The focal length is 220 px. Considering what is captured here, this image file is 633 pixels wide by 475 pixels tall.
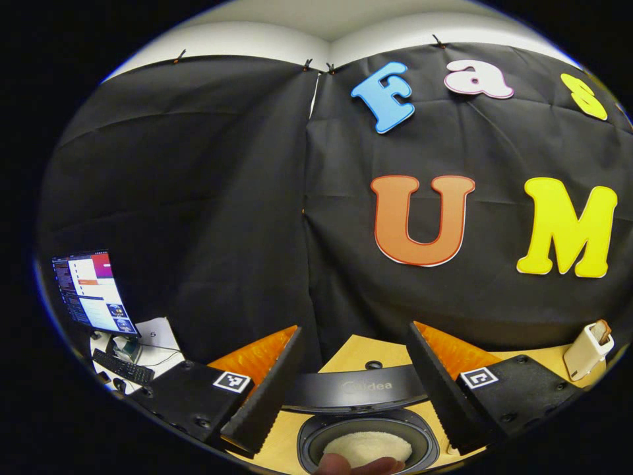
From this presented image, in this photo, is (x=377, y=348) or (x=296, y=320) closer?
(x=377, y=348)

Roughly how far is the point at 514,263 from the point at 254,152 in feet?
2.941

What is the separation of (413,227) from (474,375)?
1.839ft

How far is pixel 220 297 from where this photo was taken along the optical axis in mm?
698

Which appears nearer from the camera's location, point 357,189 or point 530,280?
point 530,280

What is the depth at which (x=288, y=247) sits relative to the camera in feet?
2.612

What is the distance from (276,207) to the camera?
0.752m

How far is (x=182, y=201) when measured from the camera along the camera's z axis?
0.586 meters

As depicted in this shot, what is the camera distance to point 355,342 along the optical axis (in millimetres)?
650

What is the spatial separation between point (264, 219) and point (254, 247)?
11.7 cm

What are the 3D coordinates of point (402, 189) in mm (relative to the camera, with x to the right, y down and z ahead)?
(252, -167, 573)

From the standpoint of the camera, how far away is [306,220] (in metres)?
0.804

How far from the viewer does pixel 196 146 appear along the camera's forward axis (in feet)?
1.816

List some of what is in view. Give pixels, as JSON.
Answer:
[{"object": "cooker", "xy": [366, 443]}]

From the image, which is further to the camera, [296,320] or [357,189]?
[296,320]

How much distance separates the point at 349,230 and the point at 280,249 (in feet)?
0.899

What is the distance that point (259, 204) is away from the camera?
2.360ft

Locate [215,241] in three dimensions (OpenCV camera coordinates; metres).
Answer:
(-0.350, 0.013, 0.669)
